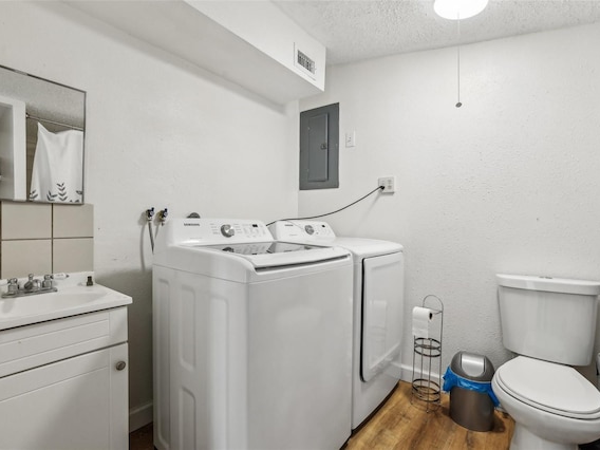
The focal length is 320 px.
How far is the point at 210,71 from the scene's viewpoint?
6.50 ft

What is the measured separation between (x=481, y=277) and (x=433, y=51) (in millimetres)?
1513

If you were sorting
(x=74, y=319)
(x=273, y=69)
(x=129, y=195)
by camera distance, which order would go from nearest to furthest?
(x=74, y=319) → (x=129, y=195) → (x=273, y=69)

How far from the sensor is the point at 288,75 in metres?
2.01

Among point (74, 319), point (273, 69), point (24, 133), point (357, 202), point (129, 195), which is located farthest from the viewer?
point (357, 202)

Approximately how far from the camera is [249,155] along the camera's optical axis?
2305 mm

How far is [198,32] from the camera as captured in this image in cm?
158

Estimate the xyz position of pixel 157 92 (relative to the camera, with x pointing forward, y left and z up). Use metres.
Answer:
(1.74, 0.77, 0.72)

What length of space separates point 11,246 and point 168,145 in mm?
842

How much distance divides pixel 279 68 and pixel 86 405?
6.11ft

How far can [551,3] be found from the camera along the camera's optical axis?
64.7 inches

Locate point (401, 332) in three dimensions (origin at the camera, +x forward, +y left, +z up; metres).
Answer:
(2.16, -0.68, -0.72)

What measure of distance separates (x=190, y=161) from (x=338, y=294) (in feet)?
3.80

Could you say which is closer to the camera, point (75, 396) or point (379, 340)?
point (75, 396)

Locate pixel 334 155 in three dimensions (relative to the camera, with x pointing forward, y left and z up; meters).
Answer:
(2.55, -0.27, 0.55)

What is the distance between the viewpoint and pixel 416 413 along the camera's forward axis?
1.87m

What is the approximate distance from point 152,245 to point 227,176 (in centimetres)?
67

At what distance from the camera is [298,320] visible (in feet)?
4.16

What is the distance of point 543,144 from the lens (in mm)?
1856

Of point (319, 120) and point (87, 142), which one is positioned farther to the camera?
point (319, 120)

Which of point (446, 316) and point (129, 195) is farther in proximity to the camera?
point (446, 316)

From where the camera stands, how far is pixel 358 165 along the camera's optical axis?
96.2 inches

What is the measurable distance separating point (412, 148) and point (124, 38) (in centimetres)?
181
